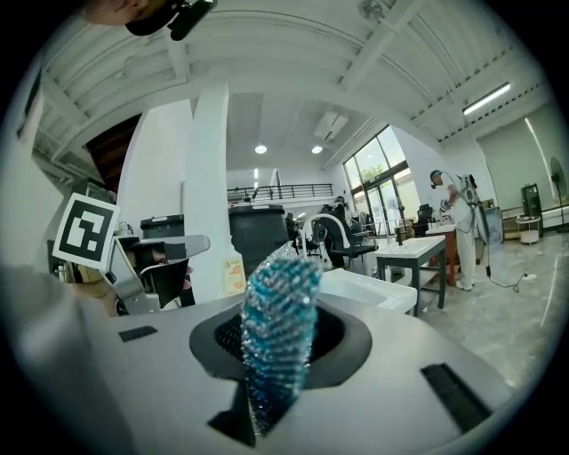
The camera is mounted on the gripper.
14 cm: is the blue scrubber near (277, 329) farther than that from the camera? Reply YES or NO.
NO
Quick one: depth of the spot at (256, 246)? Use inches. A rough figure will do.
40
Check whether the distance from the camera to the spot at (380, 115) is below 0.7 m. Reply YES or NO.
NO
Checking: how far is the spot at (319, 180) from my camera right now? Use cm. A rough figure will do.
655
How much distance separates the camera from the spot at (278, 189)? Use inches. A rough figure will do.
249
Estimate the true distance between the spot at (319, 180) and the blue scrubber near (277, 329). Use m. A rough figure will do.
7.13
